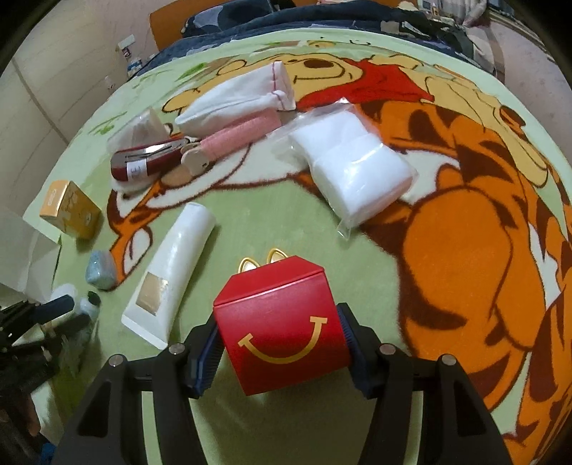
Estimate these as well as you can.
**Question:** How much farther than the blue wedge at 101,274 is the dark red case at 150,163 from the camera?
**Answer:** 45 mm

**Question:** How much farther than the red box at 282,333 is the pink roll at 239,131 from the camera?
**Answer:** 108 mm

**Question:** How much farther than the white tube at 174,272 is the green cartoon blanket at 286,222 from the camera?
**Answer:** 25 mm

**Question:** How much farther than pixel 374,270 is the white pouch at 239,98 from the camera?
**Answer:** 46 mm

**Question:** How much farther than pixel 145,407 is pixel 397,151 from the camera?
**Answer:** 62 mm

**Question:** Estimate the distance between the camera and pixel 255,143.
**Answer:** 203 mm

